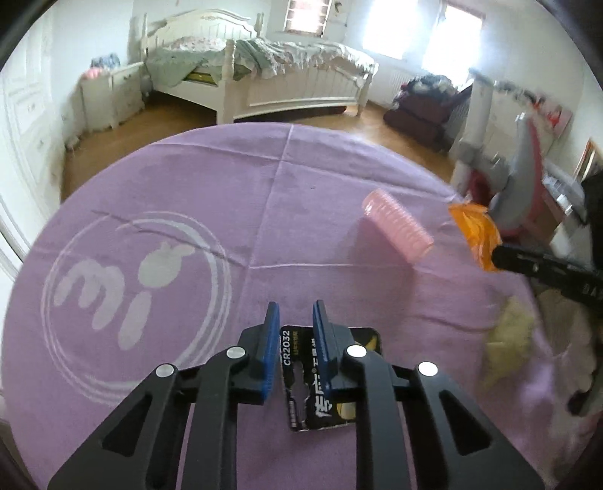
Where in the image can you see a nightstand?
(109, 94)

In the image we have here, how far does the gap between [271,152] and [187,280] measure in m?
0.173

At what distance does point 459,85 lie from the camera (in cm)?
169.4

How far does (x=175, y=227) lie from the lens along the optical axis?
6.14 inches

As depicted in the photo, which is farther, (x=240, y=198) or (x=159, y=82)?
(x=159, y=82)

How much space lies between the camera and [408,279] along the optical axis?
0.167 meters

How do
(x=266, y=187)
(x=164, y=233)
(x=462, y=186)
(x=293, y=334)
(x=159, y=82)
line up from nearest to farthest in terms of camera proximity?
(x=293, y=334), (x=164, y=233), (x=266, y=187), (x=462, y=186), (x=159, y=82)

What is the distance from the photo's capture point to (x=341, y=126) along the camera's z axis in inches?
78.40

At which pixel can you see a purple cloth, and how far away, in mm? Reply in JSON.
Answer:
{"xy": [189, 189], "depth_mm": 184}

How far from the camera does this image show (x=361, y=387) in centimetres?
6.2

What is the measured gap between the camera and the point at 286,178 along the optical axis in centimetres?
21.9

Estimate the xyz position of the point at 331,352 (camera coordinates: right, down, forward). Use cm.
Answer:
(1.2, 3.7, 7.7)

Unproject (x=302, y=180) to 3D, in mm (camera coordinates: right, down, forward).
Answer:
(6, -69, 221)

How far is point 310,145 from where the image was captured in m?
0.267

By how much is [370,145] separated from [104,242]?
341 mm

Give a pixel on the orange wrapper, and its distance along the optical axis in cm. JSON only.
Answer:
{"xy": [477, 234], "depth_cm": 13.8}

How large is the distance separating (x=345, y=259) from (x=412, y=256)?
6.1cm

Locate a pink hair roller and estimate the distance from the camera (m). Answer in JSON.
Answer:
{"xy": [396, 230], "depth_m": 0.183}

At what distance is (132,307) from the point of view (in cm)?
11.3

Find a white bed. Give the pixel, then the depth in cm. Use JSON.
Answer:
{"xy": [294, 75], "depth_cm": 137.0}

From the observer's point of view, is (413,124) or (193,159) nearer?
(193,159)

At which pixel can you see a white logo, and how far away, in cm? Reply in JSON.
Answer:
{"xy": [110, 299], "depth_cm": 11.1}

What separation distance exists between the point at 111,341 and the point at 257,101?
165.6cm
